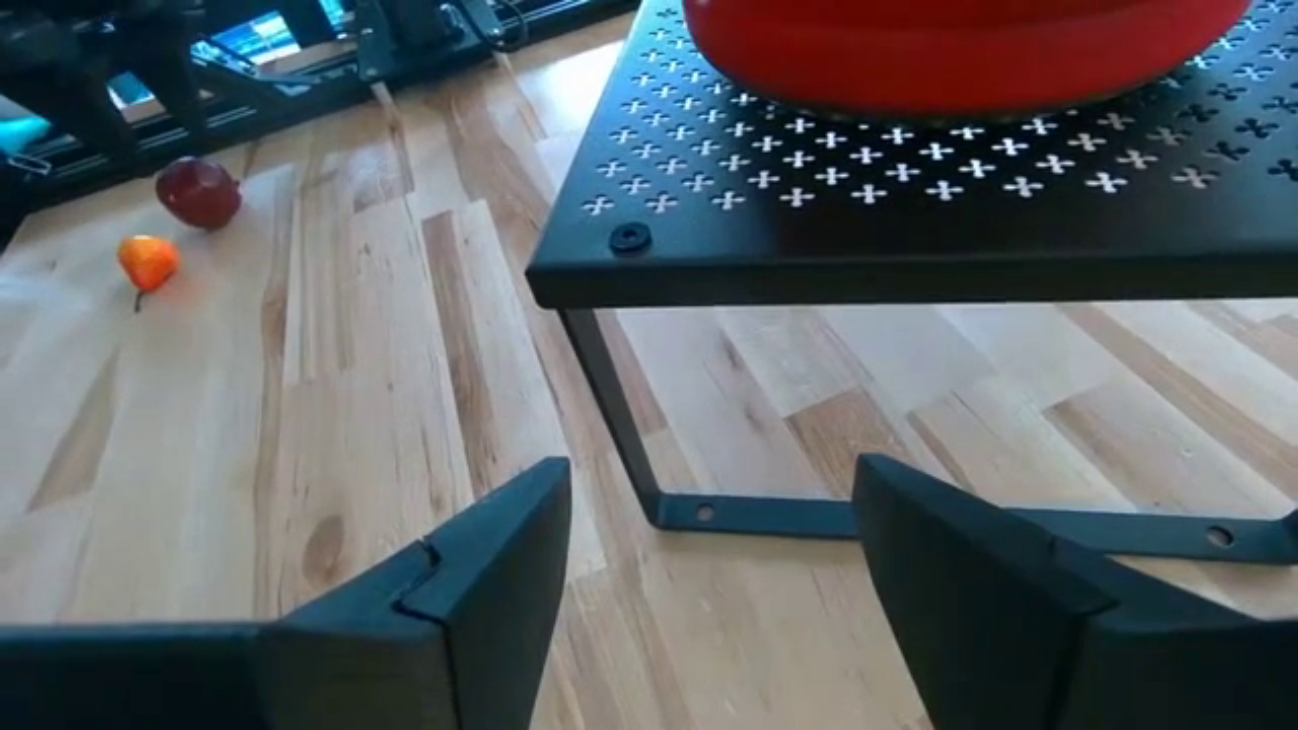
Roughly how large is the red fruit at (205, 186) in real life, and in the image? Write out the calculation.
Actual span ≈ 4.5 cm
Endpoints: (175, 216), (223, 169)
Apparent span = sqrt((223 - 175)^2 + (216 - 169)^2) = 67 px
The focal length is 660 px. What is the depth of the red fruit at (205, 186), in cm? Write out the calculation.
Distance from the camera = focal length * actual span / apparent span = 660 * 4.5 / 67 = 44.3 cm
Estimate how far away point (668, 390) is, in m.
0.30
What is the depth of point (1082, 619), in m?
0.06
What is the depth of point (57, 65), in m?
0.35
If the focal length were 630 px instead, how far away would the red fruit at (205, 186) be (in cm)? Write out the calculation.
Distance from the camera = focal length * actual span / apparent span = 630 * 4.5 / 67 = 42.3 cm
